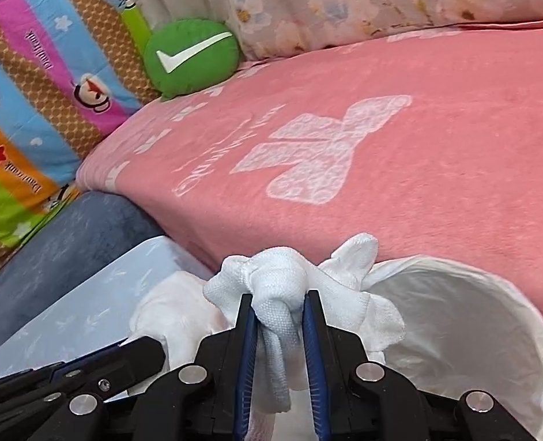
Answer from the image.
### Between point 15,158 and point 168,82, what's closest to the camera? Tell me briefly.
Point 15,158 is closer to the camera.

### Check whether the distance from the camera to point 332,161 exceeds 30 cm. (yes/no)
yes

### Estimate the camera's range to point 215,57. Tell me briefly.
Estimated at 114.9 cm.

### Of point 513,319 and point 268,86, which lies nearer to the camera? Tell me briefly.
Point 513,319.

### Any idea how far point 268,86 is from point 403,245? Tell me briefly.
roughly 66.3 cm

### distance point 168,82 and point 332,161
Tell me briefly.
approx 95.5 cm

